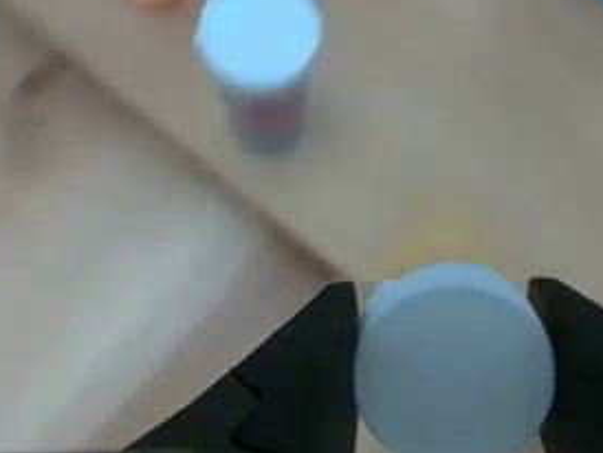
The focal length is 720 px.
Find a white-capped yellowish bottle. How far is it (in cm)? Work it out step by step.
Pixel: (456, 366)
Edge pixels: (355, 368), (553, 368)
Size in the image = 553 − 355 = 198 px
Real size ≈ 2.5 cm
Depth = focal length × real size ÷ size in the image = 720 × 2.5 ÷ 198 = 9.1 cm
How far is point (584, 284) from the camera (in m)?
0.213
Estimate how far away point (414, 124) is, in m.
0.218
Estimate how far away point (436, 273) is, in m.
0.093
